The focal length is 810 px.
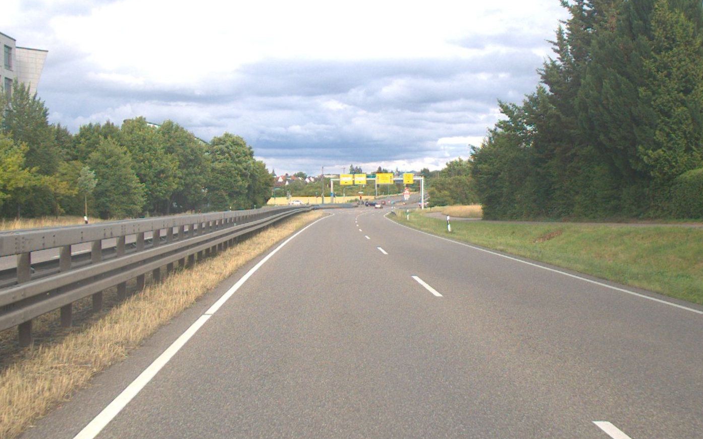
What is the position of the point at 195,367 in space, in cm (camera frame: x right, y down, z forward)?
(-148, 133, 772)

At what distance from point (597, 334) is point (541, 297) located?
415cm

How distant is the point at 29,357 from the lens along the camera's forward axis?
7671 mm

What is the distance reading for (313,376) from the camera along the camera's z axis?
7.39 m

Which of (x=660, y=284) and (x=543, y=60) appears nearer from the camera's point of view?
(x=660, y=284)

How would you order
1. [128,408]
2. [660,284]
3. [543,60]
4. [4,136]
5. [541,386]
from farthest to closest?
[4,136] > [543,60] > [660,284] > [541,386] > [128,408]

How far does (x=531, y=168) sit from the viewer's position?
179 feet

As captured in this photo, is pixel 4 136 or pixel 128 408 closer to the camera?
pixel 128 408

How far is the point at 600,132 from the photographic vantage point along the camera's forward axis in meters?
38.3

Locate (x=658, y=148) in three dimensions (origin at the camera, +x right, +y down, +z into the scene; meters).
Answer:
(13.80, -3.05, 36.67)

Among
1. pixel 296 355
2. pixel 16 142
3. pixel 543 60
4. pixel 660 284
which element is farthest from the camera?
pixel 16 142

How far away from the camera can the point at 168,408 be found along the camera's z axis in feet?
19.9

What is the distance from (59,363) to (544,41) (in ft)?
154

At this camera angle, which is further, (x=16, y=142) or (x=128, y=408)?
(x=16, y=142)

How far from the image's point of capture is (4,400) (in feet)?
19.4

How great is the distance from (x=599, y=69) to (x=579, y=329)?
101 ft

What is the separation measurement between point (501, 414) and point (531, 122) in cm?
5399

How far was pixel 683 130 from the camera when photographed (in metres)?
35.8

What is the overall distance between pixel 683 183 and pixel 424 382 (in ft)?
104

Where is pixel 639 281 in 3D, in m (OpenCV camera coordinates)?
(5.64, 1.15, 16.01)

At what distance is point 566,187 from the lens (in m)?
49.5

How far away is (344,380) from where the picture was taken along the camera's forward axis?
7133mm

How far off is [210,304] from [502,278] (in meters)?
7.19
